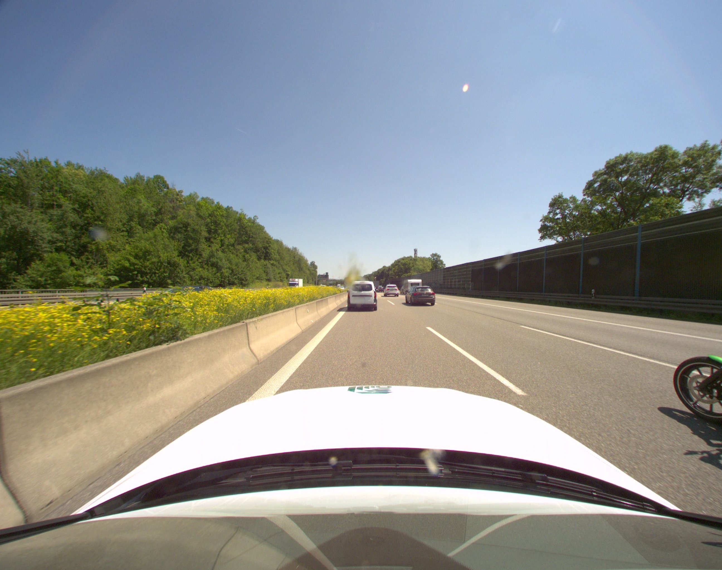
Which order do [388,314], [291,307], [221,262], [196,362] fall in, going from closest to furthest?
[196,362] → [291,307] → [388,314] → [221,262]

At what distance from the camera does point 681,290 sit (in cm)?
1327

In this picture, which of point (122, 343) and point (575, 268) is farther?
point (575, 268)

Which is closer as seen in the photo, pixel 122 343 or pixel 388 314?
pixel 122 343

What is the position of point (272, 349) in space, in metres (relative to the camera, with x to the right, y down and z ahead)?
(-2.10, 1.48, 6.08)

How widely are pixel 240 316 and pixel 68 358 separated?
333 cm

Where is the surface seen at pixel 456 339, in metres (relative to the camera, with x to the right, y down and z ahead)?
(2.47, 1.53, 7.42)

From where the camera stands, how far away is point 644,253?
596 inches

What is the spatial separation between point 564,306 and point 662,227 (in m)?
6.51

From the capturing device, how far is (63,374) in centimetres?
226

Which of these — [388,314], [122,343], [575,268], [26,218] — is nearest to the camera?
[122,343]

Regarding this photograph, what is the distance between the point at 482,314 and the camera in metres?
13.8

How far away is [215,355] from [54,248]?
54096 mm

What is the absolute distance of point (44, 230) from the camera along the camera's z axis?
3396 centimetres

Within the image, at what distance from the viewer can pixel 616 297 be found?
51.1 feet

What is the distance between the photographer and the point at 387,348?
6473 mm

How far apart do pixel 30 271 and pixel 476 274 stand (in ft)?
177

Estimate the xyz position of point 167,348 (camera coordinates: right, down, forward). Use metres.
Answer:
(-2.35, 0.76, 3.19)

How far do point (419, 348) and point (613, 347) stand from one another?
14.9ft

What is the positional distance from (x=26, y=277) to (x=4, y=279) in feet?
5.19

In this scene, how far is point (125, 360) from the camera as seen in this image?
2639 millimetres

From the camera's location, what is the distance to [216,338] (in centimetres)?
416
